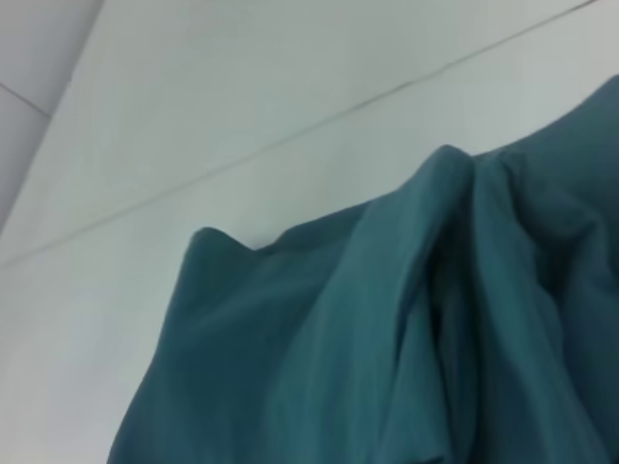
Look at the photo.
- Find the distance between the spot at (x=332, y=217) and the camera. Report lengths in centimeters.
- 47.1 centimeters
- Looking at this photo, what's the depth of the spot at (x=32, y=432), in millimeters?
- 620 millimeters
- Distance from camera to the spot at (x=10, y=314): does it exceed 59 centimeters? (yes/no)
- yes
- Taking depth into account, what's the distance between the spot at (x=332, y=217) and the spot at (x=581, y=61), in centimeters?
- 14.6 centimeters
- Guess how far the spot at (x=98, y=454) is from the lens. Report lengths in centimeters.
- 53.0 centimeters
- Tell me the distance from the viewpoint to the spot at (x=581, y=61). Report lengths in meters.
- 0.394 meters
